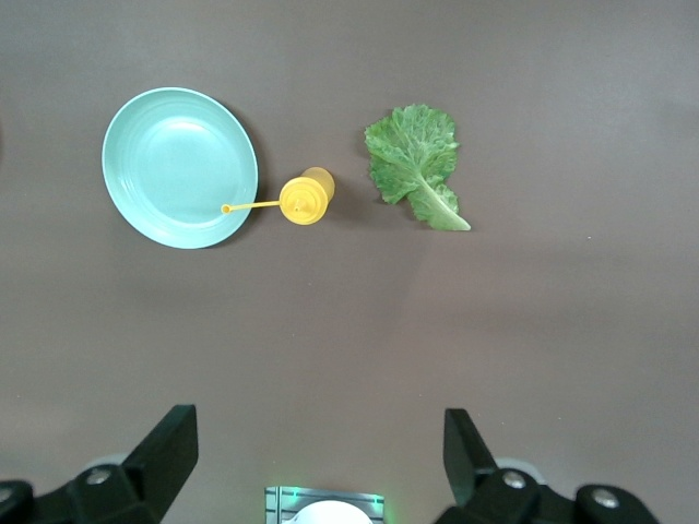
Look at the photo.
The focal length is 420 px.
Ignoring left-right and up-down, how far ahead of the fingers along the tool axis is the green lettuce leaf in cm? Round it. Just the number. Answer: 37
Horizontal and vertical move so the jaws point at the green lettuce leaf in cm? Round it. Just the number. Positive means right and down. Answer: [9, -16]
